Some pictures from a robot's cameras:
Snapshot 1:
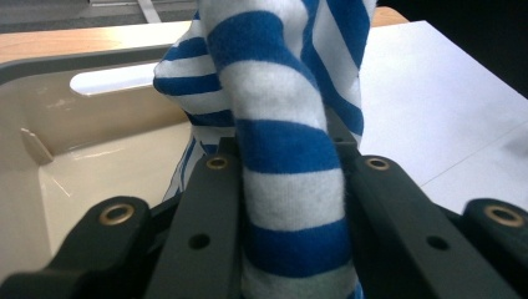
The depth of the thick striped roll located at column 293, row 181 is 6.6cm.
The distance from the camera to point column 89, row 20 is 143.8cm.
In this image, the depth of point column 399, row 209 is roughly 6.3cm.
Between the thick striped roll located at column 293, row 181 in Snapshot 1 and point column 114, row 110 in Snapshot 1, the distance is 23.5cm.
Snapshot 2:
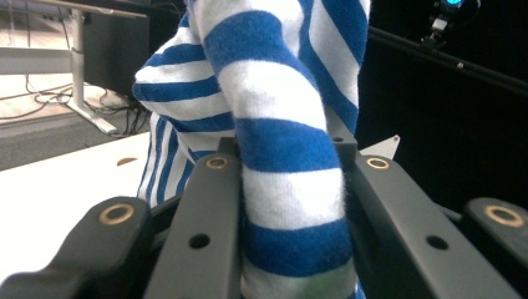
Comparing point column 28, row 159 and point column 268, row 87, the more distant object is point column 28, row 159.
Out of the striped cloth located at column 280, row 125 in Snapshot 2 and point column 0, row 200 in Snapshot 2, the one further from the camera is point column 0, row 200 in Snapshot 2.
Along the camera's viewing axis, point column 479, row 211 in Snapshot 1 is 6.3cm out.
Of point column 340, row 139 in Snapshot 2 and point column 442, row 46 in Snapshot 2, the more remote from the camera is point column 442, row 46 in Snapshot 2.
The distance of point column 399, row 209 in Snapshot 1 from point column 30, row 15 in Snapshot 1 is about 184.4cm.
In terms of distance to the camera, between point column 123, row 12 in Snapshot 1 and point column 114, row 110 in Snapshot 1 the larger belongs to point column 123, row 12 in Snapshot 1.
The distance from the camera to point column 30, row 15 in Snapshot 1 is 131.6cm.
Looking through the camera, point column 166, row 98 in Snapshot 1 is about 26.5cm away.
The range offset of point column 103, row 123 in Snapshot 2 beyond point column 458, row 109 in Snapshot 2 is 76.9cm.
